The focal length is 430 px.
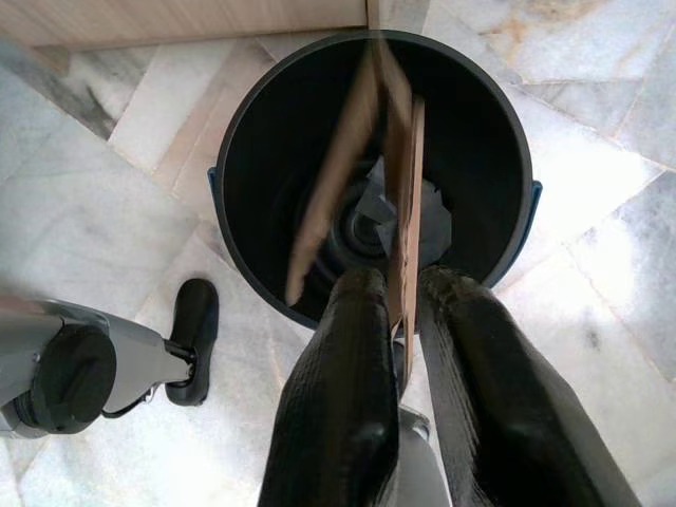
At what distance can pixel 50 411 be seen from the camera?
304mm

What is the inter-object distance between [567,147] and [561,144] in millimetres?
10

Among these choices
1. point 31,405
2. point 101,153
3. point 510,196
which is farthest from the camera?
point 101,153

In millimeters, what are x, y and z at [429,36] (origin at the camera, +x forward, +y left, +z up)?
(668, -143, 340)

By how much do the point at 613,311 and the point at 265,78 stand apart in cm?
57.3

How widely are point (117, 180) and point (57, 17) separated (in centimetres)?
24.2

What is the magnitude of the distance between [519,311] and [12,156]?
887 millimetres

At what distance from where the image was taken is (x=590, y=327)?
2.034 feet

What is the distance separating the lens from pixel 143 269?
2.286 ft

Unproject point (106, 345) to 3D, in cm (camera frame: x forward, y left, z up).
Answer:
(36.8, 20.1, -8.1)

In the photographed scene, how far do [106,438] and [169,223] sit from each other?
35.5 centimetres

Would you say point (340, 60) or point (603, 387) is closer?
point (340, 60)

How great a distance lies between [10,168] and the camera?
745 mm

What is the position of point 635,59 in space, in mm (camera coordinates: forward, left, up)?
(639, -446, 291)

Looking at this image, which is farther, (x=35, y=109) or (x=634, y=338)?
(x=35, y=109)

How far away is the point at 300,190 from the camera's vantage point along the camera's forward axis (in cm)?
59.1

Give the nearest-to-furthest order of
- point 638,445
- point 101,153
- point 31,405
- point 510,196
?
1. point 31,405
2. point 510,196
3. point 638,445
4. point 101,153

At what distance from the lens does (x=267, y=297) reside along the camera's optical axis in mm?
401

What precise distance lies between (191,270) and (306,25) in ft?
1.355

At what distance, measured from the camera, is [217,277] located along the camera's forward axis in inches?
26.75

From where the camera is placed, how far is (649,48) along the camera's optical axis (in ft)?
2.093

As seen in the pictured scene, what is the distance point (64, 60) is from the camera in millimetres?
742

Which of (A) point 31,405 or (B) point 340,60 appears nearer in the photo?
(A) point 31,405
